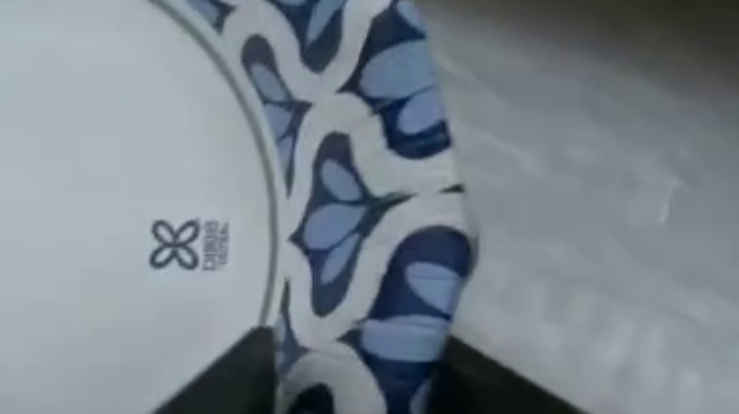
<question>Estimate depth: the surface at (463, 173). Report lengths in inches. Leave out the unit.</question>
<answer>6</answer>
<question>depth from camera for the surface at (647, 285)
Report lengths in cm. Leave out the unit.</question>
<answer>16</answer>
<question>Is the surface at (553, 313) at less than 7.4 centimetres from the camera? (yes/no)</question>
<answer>no</answer>
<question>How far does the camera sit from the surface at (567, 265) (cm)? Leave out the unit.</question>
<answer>16</answer>
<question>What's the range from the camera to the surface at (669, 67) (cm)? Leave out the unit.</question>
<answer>17</answer>
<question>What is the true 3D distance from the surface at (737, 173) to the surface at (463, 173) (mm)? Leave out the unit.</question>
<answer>64</answer>
